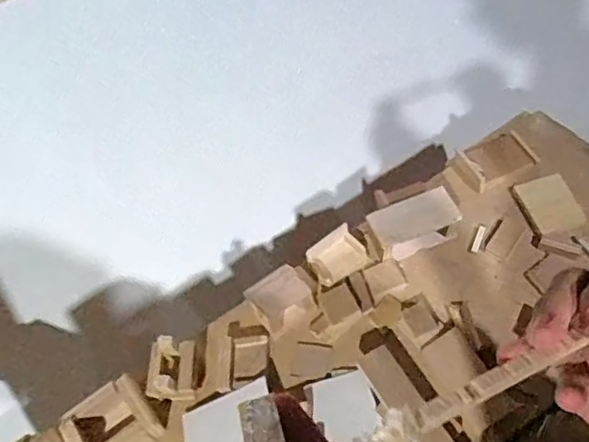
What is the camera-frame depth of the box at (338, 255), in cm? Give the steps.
Edges: (313, 275), (360, 241)
Actual size across the line of sight ≈ 9.1 cm
Size in pixels = sqrt((360 - 313)^2 + (275 - 241)^2) = 58 px
Focal length ≈ 570 px
Depth = focal length * actual size / size in pixels = 570 * 9.1 / 58 = 89.4 cm
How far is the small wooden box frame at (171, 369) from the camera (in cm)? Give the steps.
Edges: (171, 336), (171, 403)
Actual size across the line of sight ≈ 9.3 cm
Size in pixels = 403 - 336 = 67 px
Depth = focal length * actual size / size in pixels = 570 * 9.3 / 67 = 79.1 cm
